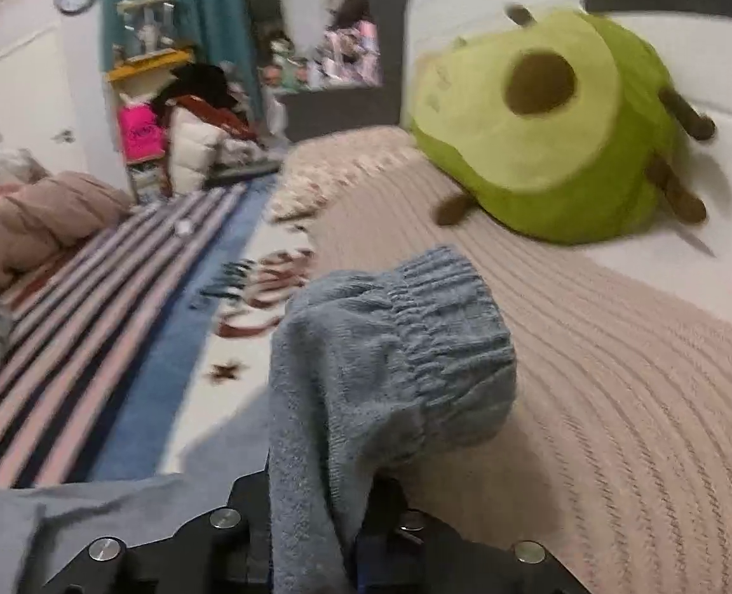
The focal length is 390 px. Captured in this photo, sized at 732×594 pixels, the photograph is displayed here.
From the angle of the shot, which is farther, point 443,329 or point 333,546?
point 443,329

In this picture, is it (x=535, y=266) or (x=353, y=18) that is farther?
(x=353, y=18)

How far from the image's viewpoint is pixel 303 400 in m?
0.086

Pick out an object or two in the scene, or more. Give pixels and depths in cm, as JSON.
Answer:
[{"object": "elastic waistband", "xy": [441, 320], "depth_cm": 9.5}, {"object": "avocado toy", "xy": [542, 123], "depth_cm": 32.0}]

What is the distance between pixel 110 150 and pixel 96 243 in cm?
230.9

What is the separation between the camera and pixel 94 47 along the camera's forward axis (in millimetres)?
2000

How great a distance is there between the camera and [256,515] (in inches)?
2.98

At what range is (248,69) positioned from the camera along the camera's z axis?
228.3 centimetres

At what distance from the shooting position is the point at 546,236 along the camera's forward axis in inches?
13.33

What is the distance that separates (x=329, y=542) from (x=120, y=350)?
0.429 m

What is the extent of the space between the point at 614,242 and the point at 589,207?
3.8 centimetres

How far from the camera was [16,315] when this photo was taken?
50.9 cm

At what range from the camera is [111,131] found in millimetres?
2359

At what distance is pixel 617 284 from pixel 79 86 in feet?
11.325

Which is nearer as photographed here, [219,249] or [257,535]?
[257,535]

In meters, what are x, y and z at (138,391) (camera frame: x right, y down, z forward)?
(-0.219, 0.088, 0.325)

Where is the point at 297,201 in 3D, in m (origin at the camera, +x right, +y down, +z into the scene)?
(-0.127, -0.184, 0.721)

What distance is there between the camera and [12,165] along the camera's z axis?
25.89 inches
